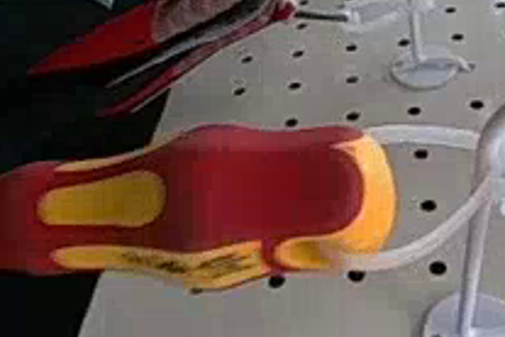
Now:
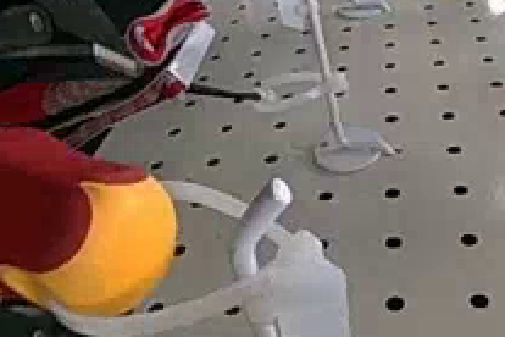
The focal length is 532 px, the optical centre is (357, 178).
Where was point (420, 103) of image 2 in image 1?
[482, 21]
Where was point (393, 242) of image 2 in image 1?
hidden
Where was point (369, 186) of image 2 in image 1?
[453, 99]
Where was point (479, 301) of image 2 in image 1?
out of view
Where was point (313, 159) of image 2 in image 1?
[393, 78]
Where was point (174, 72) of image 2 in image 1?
out of view
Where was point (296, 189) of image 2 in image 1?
[383, 106]
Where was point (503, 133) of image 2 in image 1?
out of view
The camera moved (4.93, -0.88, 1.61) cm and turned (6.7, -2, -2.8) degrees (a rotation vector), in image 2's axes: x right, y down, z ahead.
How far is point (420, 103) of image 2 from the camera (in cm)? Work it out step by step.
In image 1: (482, 21)
Lens distortion: small
Corrected for the turn = (482, 21) rotated by (-6.7, 2, 2.8) degrees = (504, 92)
Parallax in x = 504 - 420 = 84 px
Pixels from centre = 504 - 357 = 147 px
Depth = (focal length · move right - pixels from centre · move ahead) / parallax = (532 · 4.93 - 147 · 1.61) / 84 = (2622.76 - 236.67) / 84 = 2386.09 / 84 = 28.4 cm
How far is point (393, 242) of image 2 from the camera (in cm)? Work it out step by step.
In image 1: hidden, so can't triangulate
Estimated depth ≈ 20.8 cm
